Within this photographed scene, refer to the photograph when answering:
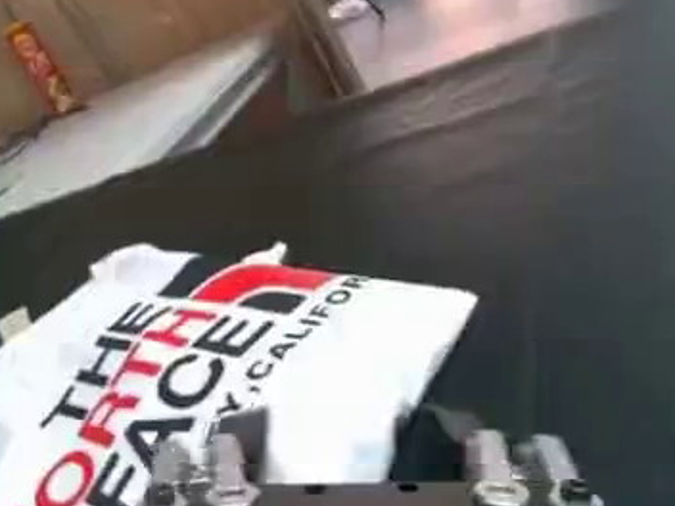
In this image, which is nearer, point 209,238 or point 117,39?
point 209,238

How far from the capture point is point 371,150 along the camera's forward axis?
0.48 m

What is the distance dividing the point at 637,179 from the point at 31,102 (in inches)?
66.58

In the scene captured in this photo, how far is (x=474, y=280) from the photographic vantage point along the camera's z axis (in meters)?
0.30

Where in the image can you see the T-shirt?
(177,382)

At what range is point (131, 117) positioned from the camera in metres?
1.08

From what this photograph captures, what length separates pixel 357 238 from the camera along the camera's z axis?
38.5 cm

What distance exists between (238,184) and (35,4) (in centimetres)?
125.0

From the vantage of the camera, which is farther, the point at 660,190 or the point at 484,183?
the point at 484,183

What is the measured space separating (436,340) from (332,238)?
0.511 feet

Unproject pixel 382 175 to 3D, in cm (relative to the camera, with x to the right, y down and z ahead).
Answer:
(3.1, -5.4, 44.0)

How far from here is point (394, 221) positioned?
38.3cm

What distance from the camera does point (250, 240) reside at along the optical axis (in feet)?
1.48

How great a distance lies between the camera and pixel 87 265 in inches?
22.08

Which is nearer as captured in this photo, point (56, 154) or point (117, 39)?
point (56, 154)

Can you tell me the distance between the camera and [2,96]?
64.10 inches

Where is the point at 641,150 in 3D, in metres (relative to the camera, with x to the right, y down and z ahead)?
(0.157, -0.053, 0.329)

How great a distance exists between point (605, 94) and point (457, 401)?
24.6cm
